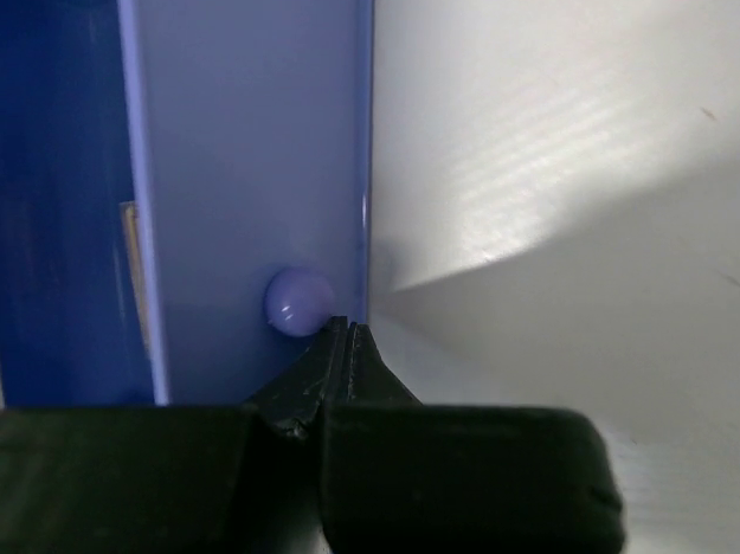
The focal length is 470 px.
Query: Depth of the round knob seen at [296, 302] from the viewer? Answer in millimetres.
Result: 124 mm.
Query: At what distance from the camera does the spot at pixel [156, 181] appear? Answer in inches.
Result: 3.9 in.
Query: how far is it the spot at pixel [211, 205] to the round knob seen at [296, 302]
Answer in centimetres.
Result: 3.3 cm.
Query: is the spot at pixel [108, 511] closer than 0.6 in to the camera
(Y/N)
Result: N.
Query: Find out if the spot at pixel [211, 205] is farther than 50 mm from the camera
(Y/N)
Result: Y.
